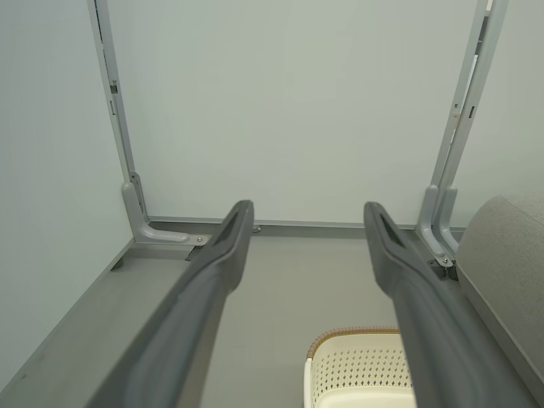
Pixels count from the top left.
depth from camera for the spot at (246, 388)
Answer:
0.563 m
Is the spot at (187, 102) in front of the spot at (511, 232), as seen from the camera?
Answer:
no
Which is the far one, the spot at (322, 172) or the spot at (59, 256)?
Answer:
the spot at (322, 172)
